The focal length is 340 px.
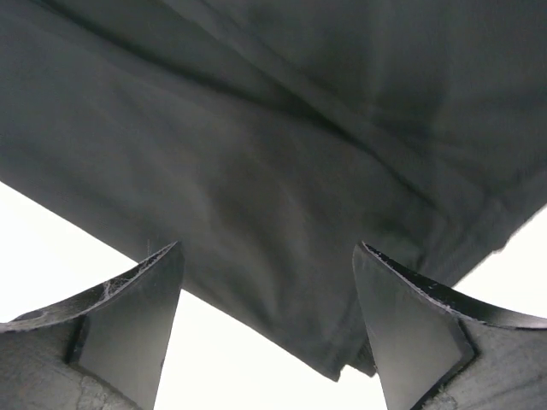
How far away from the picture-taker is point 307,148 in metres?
0.152

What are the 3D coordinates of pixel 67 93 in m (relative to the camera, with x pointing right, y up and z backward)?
(-0.099, 0.054, -0.160)

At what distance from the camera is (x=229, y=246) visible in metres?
0.178

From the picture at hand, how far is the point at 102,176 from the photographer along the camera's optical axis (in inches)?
6.87

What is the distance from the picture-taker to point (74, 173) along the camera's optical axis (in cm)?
17.6

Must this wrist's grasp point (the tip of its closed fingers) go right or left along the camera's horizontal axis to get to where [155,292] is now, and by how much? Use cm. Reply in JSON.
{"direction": "left", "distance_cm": 3.7}

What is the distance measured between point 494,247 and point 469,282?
0.021 metres

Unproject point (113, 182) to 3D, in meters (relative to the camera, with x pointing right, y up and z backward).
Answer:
(-0.083, 0.012, -0.175)

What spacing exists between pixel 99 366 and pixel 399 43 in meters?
0.147

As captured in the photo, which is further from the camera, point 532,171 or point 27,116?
point 27,116

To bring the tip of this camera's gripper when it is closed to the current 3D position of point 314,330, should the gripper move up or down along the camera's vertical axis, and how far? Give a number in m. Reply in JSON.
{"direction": "down", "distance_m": 0.051}

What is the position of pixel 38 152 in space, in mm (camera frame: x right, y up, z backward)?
(-123, 28, -174)

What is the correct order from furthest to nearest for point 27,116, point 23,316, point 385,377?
point 27,116, point 385,377, point 23,316

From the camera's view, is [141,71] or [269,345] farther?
[269,345]

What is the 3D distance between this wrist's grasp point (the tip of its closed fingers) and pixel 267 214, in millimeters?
25

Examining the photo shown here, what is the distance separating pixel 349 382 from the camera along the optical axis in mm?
201

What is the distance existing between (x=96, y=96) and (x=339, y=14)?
0.384 ft

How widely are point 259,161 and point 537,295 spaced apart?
0.151 metres

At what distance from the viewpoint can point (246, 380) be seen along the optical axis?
0.213 meters

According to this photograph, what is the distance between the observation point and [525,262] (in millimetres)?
157

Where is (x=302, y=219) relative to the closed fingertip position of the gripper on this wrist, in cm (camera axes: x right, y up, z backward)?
(1.7, 1.4, -1.7)

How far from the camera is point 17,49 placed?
0.512 feet

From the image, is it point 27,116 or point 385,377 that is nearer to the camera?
point 385,377

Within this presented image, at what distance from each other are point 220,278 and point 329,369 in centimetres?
8.6

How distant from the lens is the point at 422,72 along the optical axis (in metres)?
0.135

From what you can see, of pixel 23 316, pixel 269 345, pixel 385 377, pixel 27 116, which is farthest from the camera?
pixel 269 345

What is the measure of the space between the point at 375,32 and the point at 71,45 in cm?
13.5
